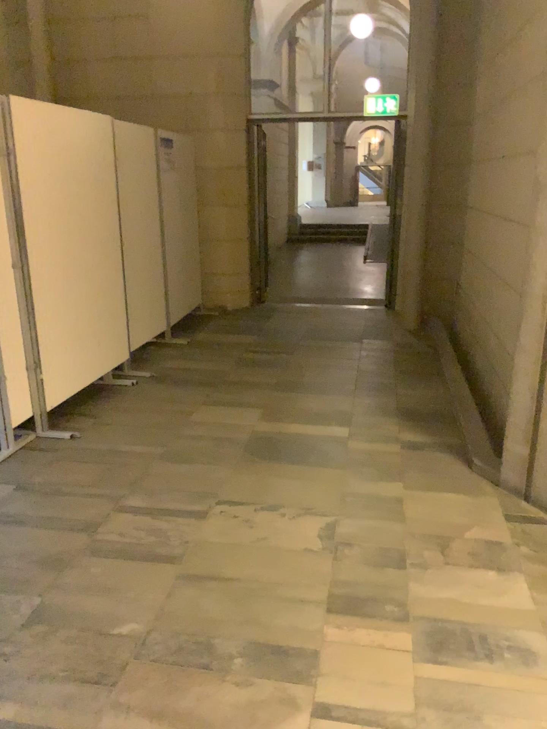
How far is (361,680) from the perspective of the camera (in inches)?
73.8

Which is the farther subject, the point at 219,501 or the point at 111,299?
the point at 111,299

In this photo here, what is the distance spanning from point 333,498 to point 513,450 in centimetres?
93

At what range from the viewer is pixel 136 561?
2.47 metres

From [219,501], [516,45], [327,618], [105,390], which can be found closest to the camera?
[327,618]

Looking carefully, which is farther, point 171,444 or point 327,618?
point 171,444

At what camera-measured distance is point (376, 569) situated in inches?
94.7

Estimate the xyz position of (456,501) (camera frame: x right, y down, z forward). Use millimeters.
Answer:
(887, 700, 2924)

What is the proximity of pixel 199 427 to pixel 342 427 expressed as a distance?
893 millimetres

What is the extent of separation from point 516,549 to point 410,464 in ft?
2.81

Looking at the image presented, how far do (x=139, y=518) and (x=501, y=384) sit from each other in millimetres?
2307

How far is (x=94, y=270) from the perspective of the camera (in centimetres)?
420

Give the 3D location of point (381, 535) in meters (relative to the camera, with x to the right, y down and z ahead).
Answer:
(0.48, 0.78, 2.65)

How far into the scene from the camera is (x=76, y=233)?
393 cm

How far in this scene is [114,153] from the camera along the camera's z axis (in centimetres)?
441

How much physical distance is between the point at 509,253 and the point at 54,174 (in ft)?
9.48

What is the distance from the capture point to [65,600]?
2.24 meters

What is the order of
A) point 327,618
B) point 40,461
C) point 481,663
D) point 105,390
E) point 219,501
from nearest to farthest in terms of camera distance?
1. point 481,663
2. point 327,618
3. point 219,501
4. point 40,461
5. point 105,390

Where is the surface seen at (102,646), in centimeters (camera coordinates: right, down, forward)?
(-57, 97, 201)

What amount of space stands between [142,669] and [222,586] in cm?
46

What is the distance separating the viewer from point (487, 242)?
4375 millimetres

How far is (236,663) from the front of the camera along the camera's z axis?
194 cm
